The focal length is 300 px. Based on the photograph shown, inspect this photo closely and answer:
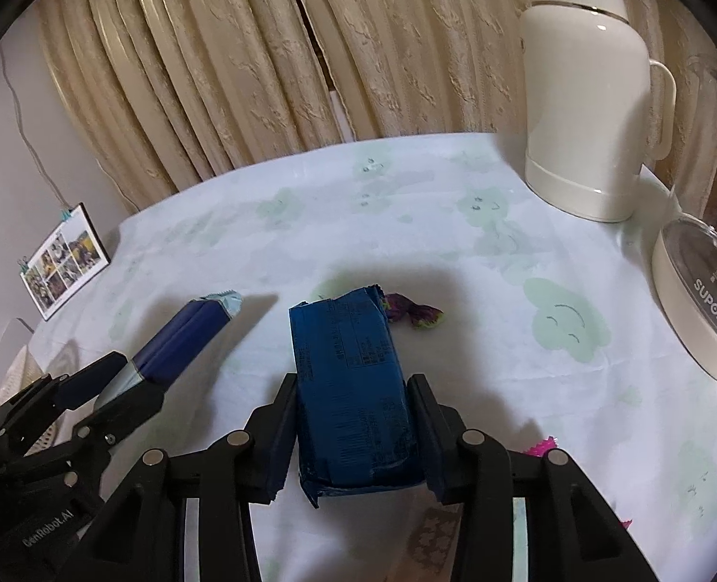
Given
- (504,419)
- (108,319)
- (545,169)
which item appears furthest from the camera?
(108,319)

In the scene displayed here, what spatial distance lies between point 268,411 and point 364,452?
1.41 inches

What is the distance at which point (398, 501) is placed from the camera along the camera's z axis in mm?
106

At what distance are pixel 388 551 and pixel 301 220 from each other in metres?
0.276

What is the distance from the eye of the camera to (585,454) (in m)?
0.091

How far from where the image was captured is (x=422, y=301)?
0.182 meters

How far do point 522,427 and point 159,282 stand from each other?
37.0 cm

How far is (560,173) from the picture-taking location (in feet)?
0.633

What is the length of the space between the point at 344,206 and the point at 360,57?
0.500m

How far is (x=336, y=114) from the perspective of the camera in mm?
698

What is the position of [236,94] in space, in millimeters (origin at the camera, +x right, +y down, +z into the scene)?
(-355, -587, 678)

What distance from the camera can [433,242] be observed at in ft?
0.707

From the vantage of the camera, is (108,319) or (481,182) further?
(108,319)

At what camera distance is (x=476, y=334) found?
6.14 inches

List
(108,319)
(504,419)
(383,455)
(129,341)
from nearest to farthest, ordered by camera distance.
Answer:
(383,455)
(504,419)
(129,341)
(108,319)

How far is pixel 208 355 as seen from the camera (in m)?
0.196

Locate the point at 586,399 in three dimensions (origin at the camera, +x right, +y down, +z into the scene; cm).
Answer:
(11.6, 5.3, 10.9)

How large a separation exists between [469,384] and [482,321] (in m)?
0.041

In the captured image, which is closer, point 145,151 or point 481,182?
point 481,182

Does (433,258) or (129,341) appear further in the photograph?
(129,341)

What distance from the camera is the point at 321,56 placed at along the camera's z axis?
576 millimetres

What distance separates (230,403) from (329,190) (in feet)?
0.794

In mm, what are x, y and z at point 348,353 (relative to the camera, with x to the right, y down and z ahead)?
(-4, 25, 117)
